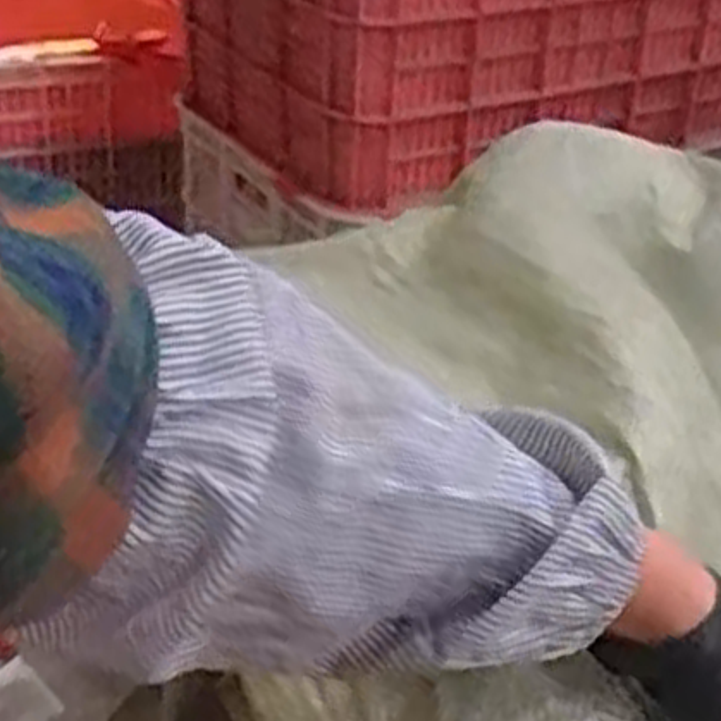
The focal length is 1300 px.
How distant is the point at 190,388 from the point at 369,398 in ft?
0.241

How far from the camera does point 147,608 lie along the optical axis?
1.298 feet

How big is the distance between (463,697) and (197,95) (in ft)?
3.362

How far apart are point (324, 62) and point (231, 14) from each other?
15.9 cm

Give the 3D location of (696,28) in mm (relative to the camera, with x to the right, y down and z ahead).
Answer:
(351, -347, 1360)

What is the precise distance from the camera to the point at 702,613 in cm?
46.5

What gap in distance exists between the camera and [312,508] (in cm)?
41.3

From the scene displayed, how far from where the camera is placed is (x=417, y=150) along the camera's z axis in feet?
4.148

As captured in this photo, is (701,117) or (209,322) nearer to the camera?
(209,322)

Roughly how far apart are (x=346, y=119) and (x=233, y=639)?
84.0 centimetres

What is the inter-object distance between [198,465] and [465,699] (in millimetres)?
191

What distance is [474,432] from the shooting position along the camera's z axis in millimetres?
455

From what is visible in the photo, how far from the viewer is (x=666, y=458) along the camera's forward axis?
1.924 ft

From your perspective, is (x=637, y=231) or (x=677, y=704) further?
(x=637, y=231)

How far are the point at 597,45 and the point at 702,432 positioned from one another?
0.762 m

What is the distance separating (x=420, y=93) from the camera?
47.62 inches

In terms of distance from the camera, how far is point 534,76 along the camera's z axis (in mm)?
1275

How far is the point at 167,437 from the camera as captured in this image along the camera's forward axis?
0.373 meters

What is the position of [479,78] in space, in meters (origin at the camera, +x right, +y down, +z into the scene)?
(0.113, -0.267, 1.238)

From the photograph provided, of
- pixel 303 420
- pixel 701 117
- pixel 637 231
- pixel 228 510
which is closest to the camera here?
pixel 228 510

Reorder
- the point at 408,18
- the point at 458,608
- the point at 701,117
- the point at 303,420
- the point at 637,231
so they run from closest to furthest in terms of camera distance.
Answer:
the point at 303,420, the point at 458,608, the point at 637,231, the point at 408,18, the point at 701,117

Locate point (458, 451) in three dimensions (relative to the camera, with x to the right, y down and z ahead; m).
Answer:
(0.034, 0.031, 0.444)

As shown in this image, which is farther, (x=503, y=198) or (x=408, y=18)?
(x=408, y=18)
